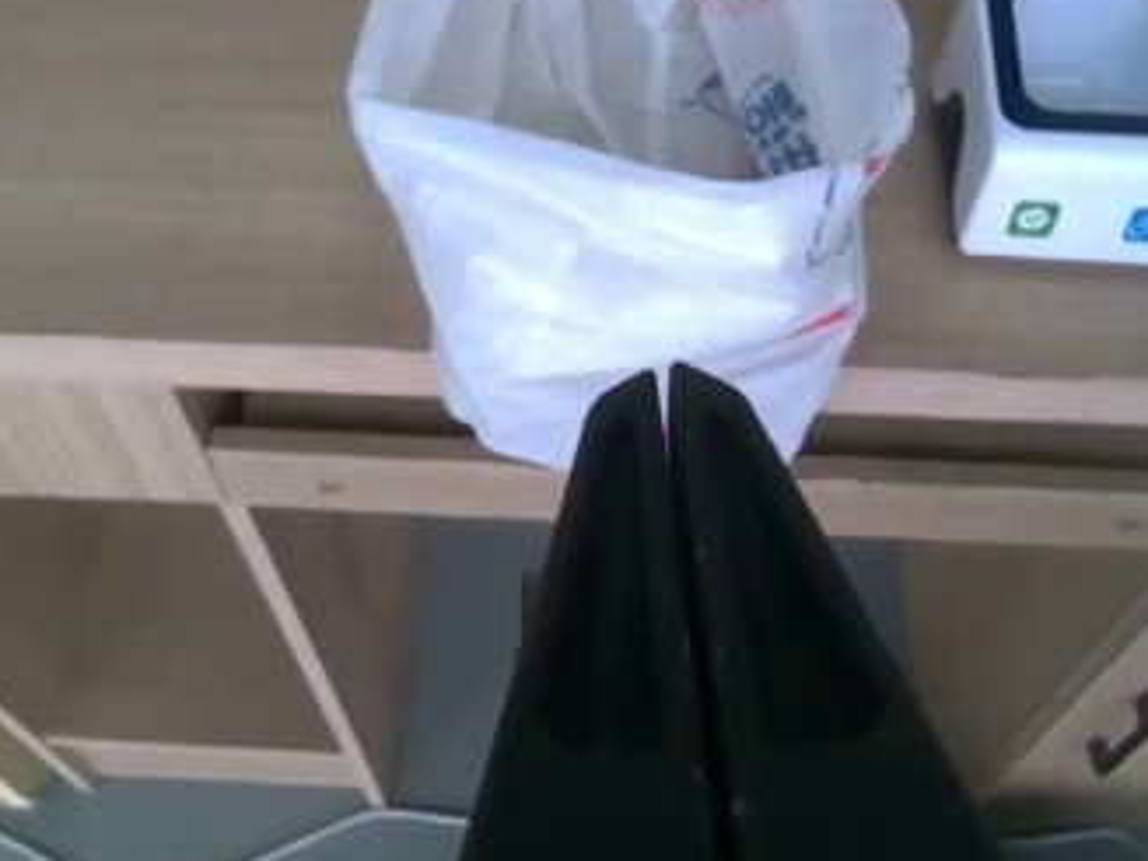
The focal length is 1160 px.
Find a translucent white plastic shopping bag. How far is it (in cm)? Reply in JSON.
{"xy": [631, 99], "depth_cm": 53.8}
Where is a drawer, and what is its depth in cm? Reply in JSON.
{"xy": [54, 439], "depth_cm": 55.1}
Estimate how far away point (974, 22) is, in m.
0.478
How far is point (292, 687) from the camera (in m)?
1.029
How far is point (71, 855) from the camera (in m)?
1.079
